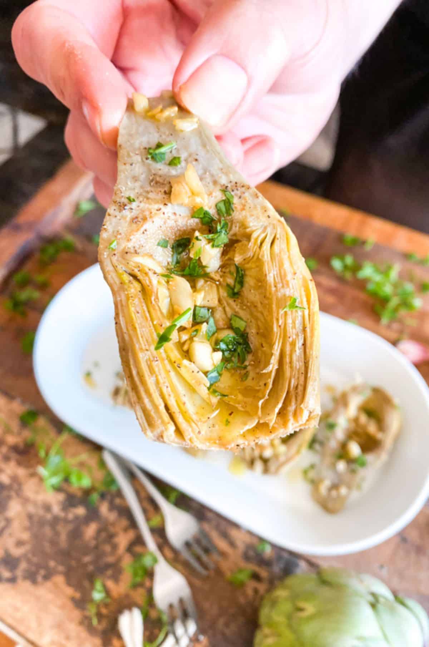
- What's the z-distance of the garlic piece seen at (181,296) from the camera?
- about 0.183 m
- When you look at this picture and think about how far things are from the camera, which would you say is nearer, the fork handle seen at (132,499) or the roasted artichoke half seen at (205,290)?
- the roasted artichoke half
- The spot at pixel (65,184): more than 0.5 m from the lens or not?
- no
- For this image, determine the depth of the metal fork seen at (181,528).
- about 0.288 m
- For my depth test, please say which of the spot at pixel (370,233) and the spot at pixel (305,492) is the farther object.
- the spot at pixel (370,233)
